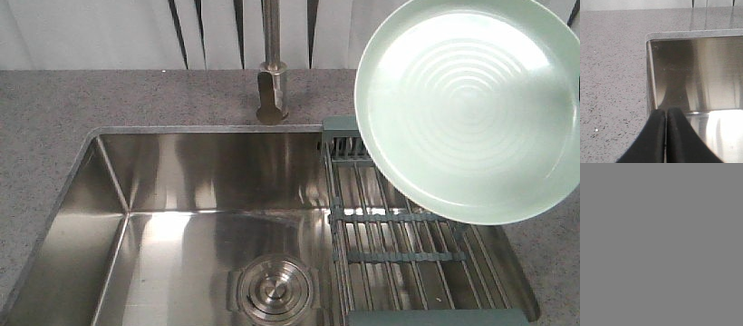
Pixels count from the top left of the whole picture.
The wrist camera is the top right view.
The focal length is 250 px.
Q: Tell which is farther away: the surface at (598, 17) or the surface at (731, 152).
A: The surface at (598, 17)
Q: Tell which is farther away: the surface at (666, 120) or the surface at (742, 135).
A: The surface at (742, 135)
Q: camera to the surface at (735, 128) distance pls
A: 56 centimetres
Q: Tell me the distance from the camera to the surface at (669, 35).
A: 50 centimetres
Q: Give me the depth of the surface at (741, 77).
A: 56 centimetres
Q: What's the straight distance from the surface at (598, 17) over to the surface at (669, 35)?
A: 19 centimetres
